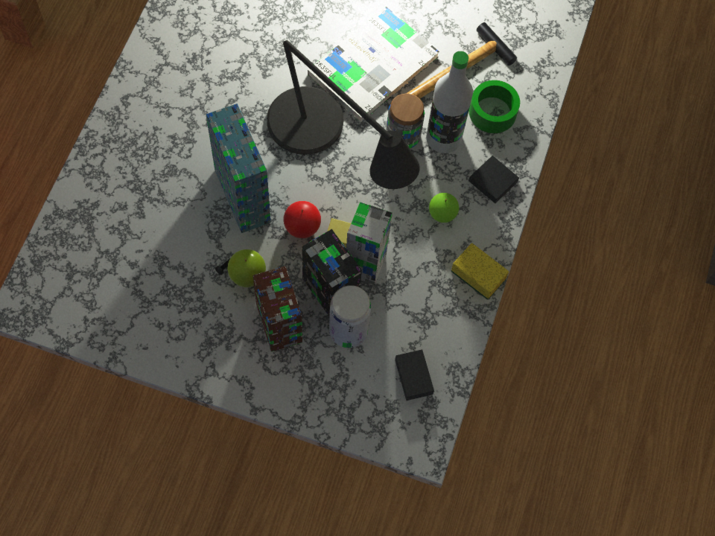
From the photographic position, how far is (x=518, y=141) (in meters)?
2.451

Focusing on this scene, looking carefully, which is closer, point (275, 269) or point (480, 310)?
point (275, 269)

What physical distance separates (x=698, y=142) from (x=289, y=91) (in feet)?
4.787

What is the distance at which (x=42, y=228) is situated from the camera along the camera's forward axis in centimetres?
233.0

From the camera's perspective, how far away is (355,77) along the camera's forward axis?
247.4 centimetres

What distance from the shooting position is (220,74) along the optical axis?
2.491 meters

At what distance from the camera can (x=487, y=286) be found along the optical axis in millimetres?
2273

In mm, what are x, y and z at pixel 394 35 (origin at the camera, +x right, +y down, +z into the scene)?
(80, -508, 2520)

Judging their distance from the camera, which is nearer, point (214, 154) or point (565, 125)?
point (214, 154)

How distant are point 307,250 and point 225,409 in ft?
1.128

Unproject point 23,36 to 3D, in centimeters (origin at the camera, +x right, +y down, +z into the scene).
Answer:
(-97.4, -67.4, 336.4)

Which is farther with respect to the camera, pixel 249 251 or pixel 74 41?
pixel 74 41

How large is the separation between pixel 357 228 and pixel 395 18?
2.055 ft

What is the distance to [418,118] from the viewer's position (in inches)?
91.97

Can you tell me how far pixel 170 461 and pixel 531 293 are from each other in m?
1.064

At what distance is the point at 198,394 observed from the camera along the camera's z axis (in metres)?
2.204

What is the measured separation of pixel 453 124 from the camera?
232.7cm
